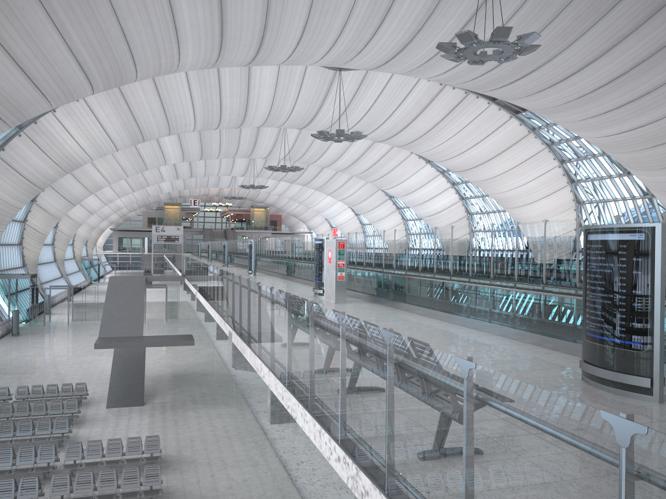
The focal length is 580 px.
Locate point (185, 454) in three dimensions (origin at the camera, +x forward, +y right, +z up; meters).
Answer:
(18.10, -4.64, -6.44)

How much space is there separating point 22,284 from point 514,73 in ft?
129

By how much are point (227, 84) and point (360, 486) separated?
130 feet

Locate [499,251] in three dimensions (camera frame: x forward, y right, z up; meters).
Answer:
(13.44, 3.87, -0.04)

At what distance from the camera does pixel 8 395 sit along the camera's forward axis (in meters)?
23.1

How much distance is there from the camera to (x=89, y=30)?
23004 millimetres

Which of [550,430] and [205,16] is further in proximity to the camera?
[205,16]

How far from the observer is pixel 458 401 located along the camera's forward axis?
282 cm

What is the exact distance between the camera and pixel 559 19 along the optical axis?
2782 cm

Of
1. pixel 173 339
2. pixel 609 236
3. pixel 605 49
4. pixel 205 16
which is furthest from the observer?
pixel 605 49

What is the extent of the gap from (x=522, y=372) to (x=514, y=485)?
211 inches

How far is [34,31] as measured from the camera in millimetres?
21883

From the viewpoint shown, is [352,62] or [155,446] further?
[352,62]

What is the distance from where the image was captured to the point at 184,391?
25903 millimetres

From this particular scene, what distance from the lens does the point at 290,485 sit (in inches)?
625

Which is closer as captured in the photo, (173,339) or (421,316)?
(421,316)

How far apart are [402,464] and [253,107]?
4286cm

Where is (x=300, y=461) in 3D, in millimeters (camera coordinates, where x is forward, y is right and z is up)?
(17878, -1018, -6582)

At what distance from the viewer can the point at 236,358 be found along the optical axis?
11180 mm

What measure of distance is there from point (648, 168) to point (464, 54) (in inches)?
860

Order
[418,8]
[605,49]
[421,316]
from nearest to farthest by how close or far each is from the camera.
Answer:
1. [421,316]
2. [418,8]
3. [605,49]

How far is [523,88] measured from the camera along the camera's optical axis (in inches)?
1335

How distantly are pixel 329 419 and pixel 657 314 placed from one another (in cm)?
368
